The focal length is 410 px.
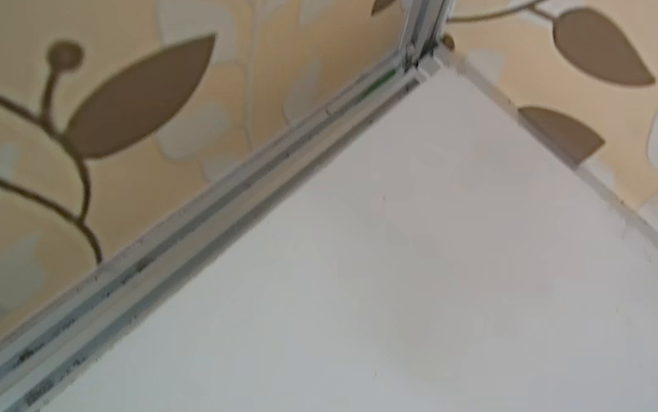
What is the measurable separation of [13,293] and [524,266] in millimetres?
406

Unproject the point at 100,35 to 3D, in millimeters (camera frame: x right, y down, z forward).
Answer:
(-118, -84, 260)

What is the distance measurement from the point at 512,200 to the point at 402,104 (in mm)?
152

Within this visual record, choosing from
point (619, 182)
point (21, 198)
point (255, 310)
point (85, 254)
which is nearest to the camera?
point (21, 198)

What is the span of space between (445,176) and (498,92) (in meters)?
0.145

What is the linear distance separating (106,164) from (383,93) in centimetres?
27.7

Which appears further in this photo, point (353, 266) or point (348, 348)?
point (353, 266)

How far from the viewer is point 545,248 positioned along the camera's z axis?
37.5cm

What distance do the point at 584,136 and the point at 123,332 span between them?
1.567 feet

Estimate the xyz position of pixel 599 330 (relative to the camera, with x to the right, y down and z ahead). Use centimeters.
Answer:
(25.5, 10.9, 33.8)

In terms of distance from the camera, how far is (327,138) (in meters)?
0.436

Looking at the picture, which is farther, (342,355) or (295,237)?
(295,237)

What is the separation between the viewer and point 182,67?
309 millimetres

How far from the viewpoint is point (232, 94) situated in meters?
0.361

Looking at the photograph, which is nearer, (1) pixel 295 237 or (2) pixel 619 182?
(1) pixel 295 237

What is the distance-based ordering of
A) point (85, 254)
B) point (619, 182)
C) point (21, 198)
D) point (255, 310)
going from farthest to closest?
point (619, 182) > point (85, 254) > point (255, 310) > point (21, 198)

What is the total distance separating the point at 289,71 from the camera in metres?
0.393

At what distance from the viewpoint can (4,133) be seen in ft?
0.848

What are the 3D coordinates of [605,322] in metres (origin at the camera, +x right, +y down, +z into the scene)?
(0.264, 0.103, 0.342)

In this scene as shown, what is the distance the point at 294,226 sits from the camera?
369mm

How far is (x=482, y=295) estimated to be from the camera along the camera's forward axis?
0.348 m

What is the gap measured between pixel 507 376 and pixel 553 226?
6.30 inches

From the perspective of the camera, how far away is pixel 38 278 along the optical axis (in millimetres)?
340
